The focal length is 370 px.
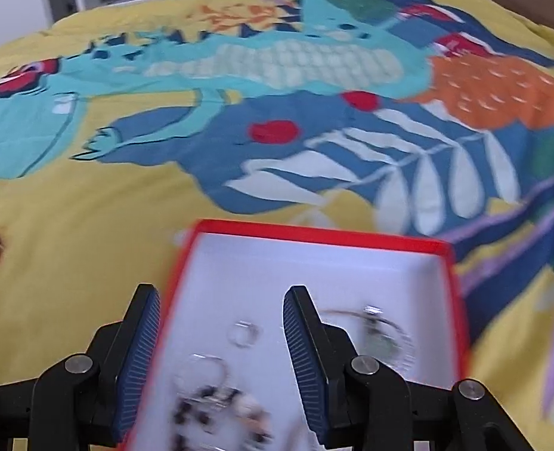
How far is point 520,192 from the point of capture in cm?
34.3

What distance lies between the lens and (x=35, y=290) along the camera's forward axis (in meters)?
0.279

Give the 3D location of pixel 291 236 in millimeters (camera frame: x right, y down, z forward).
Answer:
(11, 9, 288)

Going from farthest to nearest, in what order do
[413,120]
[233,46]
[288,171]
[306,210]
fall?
[233,46], [413,120], [288,171], [306,210]

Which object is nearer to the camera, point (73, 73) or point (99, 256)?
point (99, 256)

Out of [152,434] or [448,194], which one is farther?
[448,194]

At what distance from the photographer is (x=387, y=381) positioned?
0.076 m

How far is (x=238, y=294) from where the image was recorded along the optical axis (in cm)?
28.7

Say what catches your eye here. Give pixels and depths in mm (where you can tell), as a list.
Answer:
- bead bracelet (213, 421)
- box (321, 233): 283 mm
- small ring (246, 334)
- watch (377, 331): 264 mm
- printed bedspread (154, 212): 340 mm

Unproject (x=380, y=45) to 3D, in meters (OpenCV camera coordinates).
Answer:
(0.212, -0.340, 0.633)

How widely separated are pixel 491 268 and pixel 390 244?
9.9 cm

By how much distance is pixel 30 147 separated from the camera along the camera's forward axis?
0.430 m

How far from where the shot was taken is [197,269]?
11.75 inches

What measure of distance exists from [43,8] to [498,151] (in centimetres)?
192.8

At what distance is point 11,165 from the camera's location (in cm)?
39.8

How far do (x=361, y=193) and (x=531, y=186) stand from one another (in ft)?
0.670

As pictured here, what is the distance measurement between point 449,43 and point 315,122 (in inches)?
13.77

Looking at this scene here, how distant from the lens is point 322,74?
541 mm
